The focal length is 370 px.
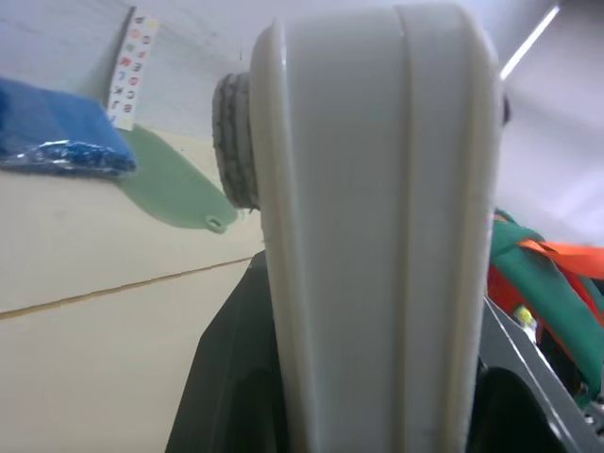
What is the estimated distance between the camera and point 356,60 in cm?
5.6

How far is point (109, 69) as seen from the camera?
1.703 ft

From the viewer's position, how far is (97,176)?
0.416 meters

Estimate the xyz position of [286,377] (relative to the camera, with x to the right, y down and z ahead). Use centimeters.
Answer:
(-0.3, 2.4, 6.0)

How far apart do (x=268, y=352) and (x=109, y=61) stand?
1.904 ft

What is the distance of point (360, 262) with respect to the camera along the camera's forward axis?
5.9cm

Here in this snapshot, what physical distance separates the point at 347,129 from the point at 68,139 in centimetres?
42.3

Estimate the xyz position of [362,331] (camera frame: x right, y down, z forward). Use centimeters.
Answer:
(1.0, 1.7, 6.0)

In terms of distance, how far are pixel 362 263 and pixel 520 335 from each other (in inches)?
1.43

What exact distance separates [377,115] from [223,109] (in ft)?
0.083

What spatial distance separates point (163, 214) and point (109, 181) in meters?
0.072

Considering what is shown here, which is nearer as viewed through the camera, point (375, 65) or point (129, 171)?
point (375, 65)

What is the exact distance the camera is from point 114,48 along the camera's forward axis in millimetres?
507

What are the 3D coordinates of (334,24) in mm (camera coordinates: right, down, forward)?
(5, -32, 58)

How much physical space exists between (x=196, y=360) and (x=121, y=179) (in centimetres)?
43.4

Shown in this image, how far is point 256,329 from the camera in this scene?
0.065 meters

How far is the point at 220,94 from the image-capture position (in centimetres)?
6.3

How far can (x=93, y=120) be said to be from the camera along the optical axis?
1.467 feet

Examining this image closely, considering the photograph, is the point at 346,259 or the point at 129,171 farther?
the point at 129,171

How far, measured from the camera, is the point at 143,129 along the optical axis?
581 mm
